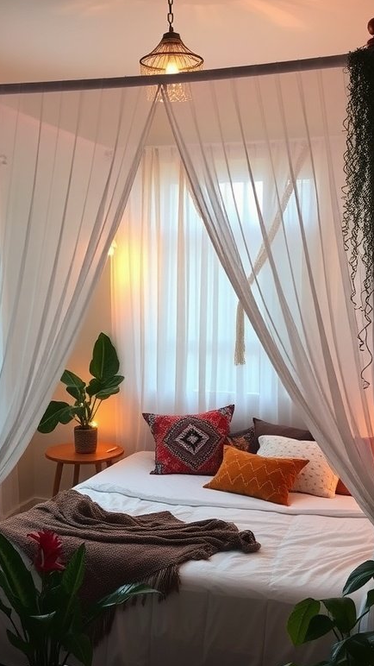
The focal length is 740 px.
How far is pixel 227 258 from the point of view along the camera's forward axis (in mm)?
2763

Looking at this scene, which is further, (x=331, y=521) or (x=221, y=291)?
(x=221, y=291)

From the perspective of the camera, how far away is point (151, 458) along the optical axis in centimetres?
454

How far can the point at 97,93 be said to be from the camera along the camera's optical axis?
2886 millimetres

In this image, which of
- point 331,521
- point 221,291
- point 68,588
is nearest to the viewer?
point 68,588

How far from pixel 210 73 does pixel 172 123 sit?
229mm

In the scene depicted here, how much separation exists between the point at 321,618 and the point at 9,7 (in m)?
2.75

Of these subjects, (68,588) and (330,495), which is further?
(330,495)

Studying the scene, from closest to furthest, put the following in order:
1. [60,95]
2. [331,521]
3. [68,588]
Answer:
[68,588], [60,95], [331,521]

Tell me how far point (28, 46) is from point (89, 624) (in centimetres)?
278

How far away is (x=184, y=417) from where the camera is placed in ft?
14.6

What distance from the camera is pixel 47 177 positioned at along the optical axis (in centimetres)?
295

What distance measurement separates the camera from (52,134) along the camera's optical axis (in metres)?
2.93

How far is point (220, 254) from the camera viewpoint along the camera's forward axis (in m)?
2.76

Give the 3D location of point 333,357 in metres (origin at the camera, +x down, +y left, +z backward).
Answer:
(0.09, -0.53, -2.65)

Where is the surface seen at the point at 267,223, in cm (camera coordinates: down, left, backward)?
(-42, -31, -287)

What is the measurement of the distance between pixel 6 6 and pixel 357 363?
2144mm

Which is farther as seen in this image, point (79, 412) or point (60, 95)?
point (79, 412)

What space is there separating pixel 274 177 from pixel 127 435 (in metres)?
2.60

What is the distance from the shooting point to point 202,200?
2.79 meters

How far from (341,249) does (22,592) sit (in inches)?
63.1

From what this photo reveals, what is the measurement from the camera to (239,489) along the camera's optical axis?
3.81 meters

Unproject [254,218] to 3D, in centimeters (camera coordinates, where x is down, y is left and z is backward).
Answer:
(-50, -30, -325)
